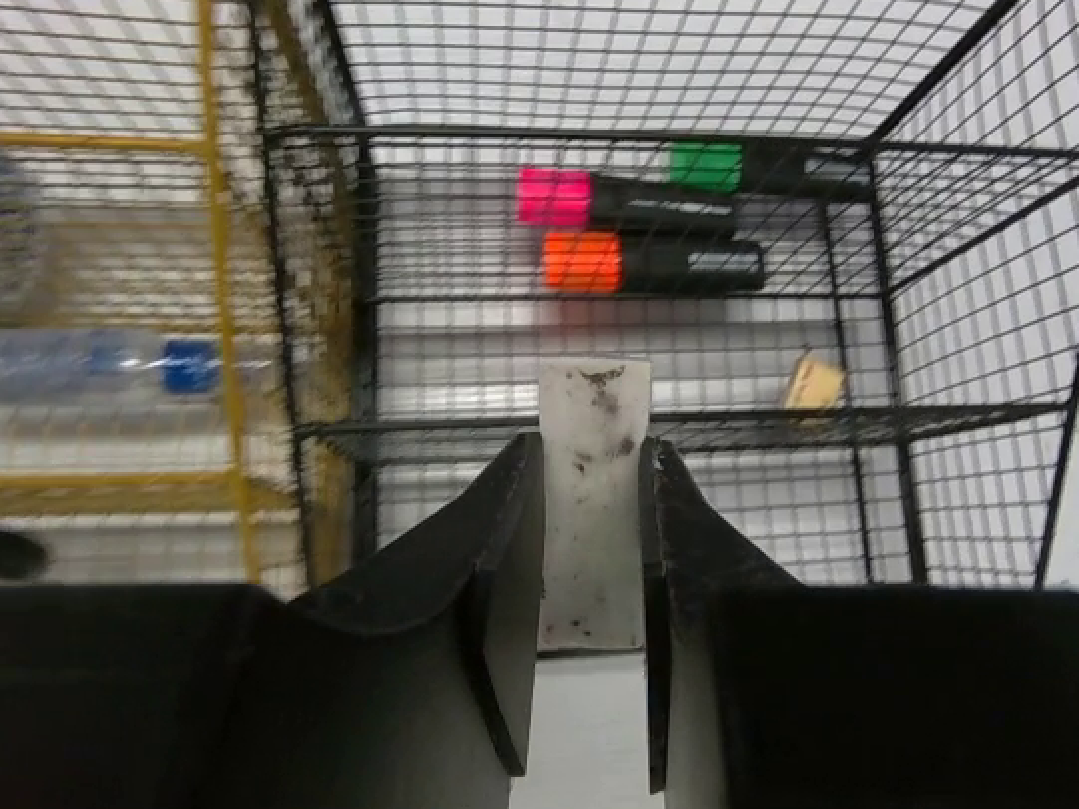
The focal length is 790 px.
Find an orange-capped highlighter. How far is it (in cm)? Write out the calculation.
Pixel: (587, 262)
Edges: (544, 260), (762, 267)
Size in the image = sqrt((762 - 544)^2 + (267 - 260)^2) = 218 px
Actual size ≈ 10.2 cm
Distance from the camera = focal length * actual size / size in the image = 790 * 10.2 / 218 = 37.0 cm
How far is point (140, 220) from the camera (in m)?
0.367
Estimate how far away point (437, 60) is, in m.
0.408
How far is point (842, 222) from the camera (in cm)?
42.6
